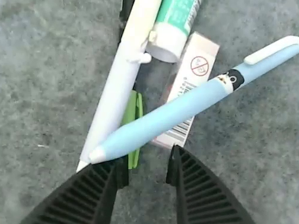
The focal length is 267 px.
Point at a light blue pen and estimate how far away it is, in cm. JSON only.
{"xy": [192, 103], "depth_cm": 11.8}
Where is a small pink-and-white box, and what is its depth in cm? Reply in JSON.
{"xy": [191, 86], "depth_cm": 12.7}
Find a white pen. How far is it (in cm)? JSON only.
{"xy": [126, 64], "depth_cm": 11.7}
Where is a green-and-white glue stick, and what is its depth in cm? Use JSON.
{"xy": [183, 6], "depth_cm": 12.5}
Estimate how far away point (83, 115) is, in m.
0.133
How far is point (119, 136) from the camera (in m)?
0.109
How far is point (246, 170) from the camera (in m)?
0.143
